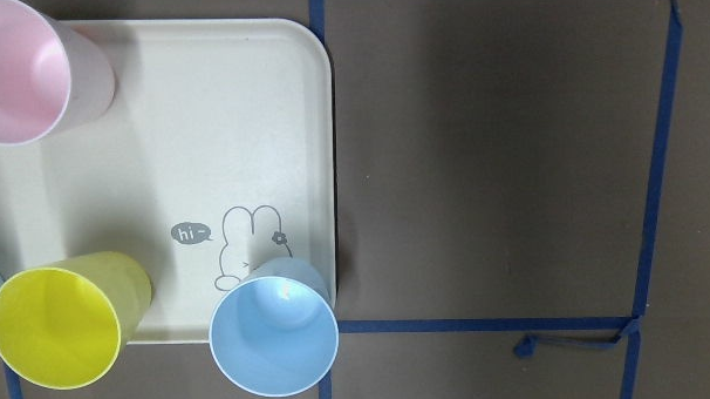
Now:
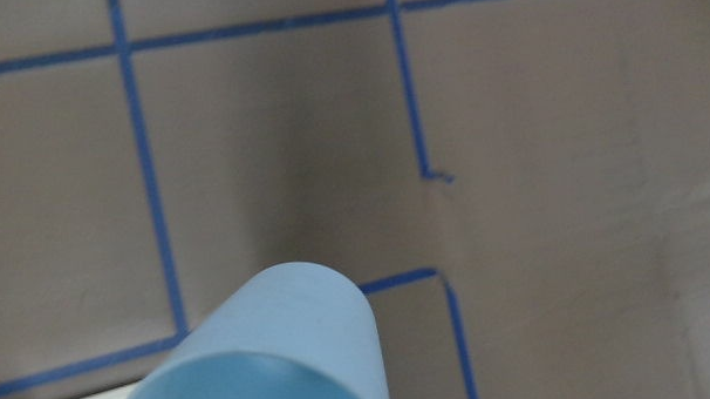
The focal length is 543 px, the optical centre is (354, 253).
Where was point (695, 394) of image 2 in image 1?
out of view
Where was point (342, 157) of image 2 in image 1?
out of view
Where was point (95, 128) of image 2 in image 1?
out of view
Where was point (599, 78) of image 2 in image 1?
out of view
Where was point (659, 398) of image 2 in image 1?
out of view
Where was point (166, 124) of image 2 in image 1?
out of view
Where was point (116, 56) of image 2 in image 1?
out of view
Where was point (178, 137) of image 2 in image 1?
out of view
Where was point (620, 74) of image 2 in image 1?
out of view
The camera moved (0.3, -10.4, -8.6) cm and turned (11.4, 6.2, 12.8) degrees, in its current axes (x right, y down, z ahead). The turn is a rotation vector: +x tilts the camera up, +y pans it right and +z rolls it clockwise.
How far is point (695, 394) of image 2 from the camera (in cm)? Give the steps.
In image 1: out of view, so can't triangulate
Depth by eye ≈ 53.0 cm
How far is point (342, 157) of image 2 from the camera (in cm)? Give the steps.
In image 1: out of view, so can't triangulate
Depth by eye ≈ 46.5 cm
